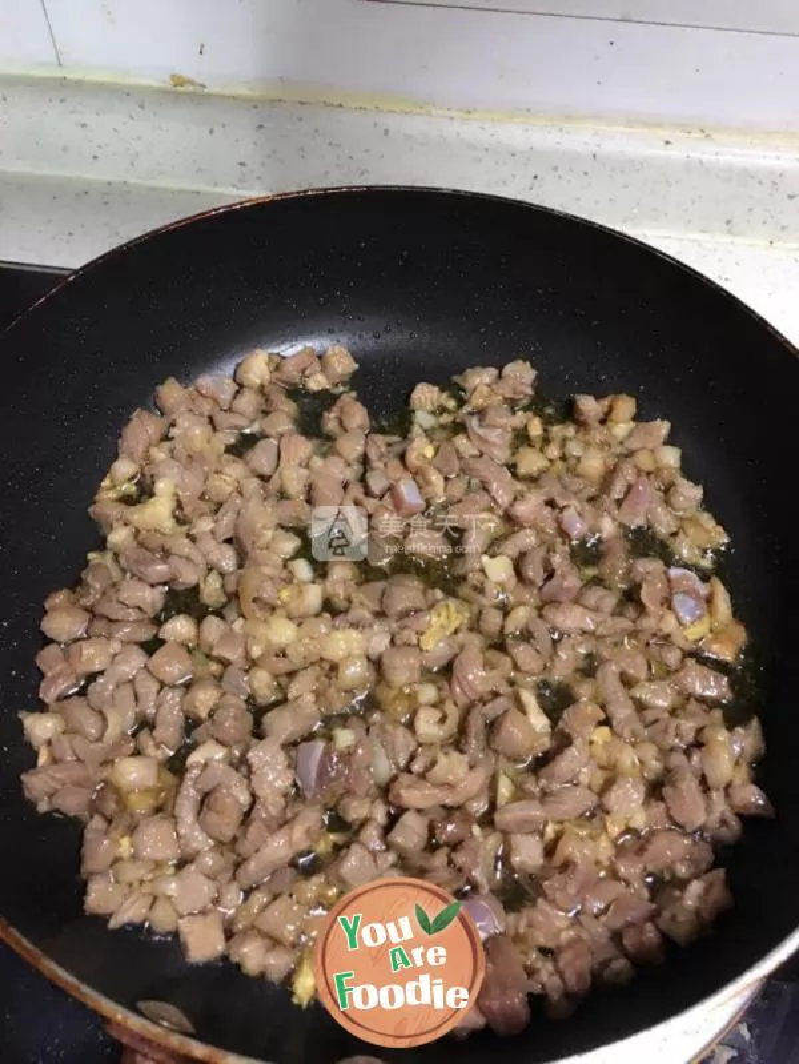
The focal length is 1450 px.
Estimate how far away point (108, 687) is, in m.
0.495
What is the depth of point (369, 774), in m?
0.480
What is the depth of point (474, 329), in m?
0.580
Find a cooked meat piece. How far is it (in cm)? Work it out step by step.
Position in the image: (504, 988)
Endpoints: (500, 935), (508, 1035)
Size in pixels = √((508 − 500)² + (1035 − 935)²) = 100 px
True size ≈ 3.0 cm
Distance = focal length × true size / size in pixels = 1450 × 3.0 / 100 = 43.5 cm
